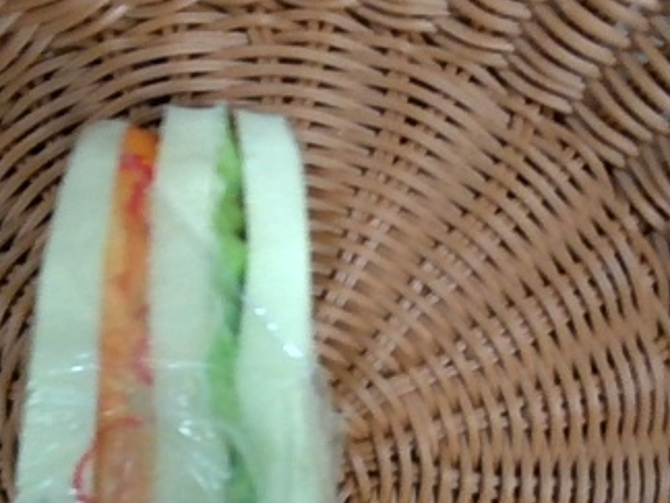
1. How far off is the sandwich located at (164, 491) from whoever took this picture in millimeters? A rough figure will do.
121 millimeters
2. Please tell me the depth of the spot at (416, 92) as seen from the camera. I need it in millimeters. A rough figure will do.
191 millimeters
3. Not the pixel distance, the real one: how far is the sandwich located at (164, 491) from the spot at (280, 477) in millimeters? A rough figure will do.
18 millimeters
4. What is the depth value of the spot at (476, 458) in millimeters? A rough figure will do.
199 millimeters
